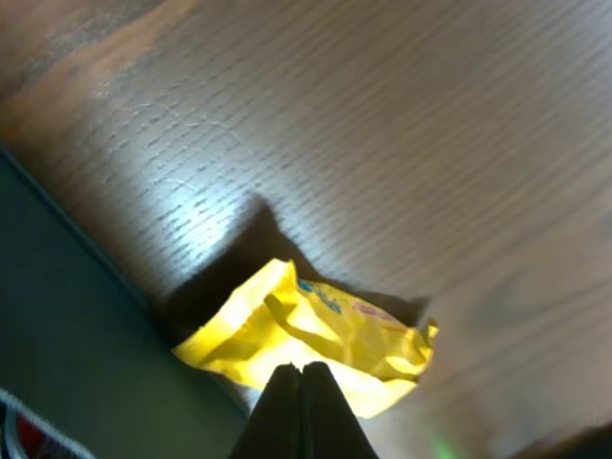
range to point (x=395, y=205) = 20.5 cm
viewer distance to point (x=500, y=315) = 26.0 cm
farther item, point (x=62, y=192) vs point (x=545, y=246) = Point (x=545, y=246)
foreground pick, point (x=317, y=103) vs point (x=520, y=209) = Point (x=317, y=103)
camera depth of point (x=494, y=399) = 30.0 cm
Distance (point (x=494, y=399), point (x=317, y=103)) = 22.9 cm
